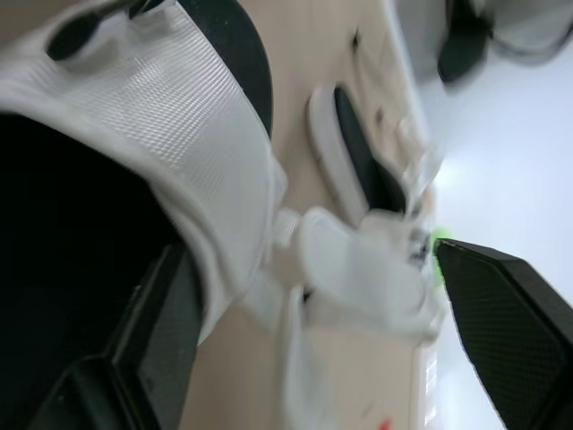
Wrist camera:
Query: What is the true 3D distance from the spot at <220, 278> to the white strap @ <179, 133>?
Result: 39 mm
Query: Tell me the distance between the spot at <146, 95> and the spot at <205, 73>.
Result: 23 mm
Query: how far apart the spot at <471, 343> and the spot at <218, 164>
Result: 80 mm
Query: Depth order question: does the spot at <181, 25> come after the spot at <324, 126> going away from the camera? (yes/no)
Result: No
